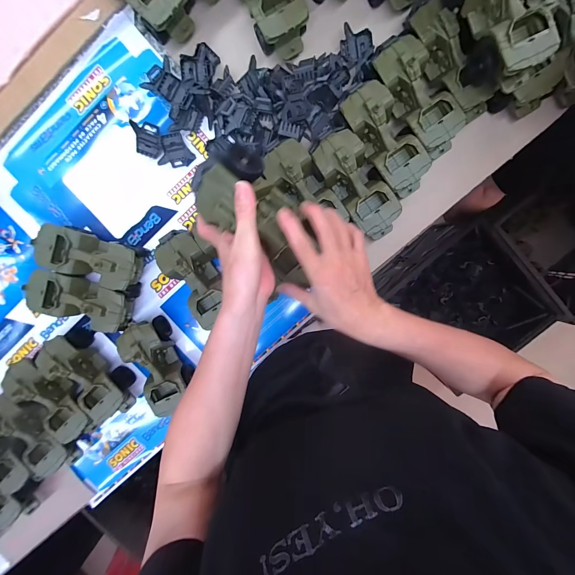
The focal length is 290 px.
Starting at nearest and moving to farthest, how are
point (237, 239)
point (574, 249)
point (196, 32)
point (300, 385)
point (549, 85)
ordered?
point (237, 239) → point (300, 385) → point (549, 85) → point (196, 32) → point (574, 249)

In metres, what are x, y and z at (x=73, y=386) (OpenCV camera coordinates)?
(-0.418, 0.193, 0.564)

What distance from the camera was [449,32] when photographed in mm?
435

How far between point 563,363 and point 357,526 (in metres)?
1.735

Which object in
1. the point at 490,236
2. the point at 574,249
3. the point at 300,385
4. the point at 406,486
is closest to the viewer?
the point at 406,486

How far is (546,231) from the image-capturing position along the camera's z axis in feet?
3.629

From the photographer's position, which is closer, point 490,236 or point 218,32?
point 218,32

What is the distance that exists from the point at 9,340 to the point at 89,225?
290 millimetres

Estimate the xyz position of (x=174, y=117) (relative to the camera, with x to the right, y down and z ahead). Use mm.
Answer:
(-202, -304, 516)

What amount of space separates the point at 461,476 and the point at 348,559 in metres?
0.087

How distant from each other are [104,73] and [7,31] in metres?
0.184

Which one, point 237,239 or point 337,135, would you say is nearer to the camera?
point 237,239

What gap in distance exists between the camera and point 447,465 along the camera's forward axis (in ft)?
0.645

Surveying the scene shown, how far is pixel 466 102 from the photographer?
0.456 metres

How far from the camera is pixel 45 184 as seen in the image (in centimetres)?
54.9

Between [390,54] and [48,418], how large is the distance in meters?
0.840

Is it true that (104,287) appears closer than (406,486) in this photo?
No

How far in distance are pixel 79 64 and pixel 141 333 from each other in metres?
0.498

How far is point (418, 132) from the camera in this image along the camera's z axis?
46.1cm

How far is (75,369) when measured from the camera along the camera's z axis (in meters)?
0.521

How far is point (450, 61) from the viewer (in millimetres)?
462

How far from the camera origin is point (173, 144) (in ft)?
1.722

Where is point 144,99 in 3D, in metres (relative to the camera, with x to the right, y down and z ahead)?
(-0.260, -0.342, 0.525)
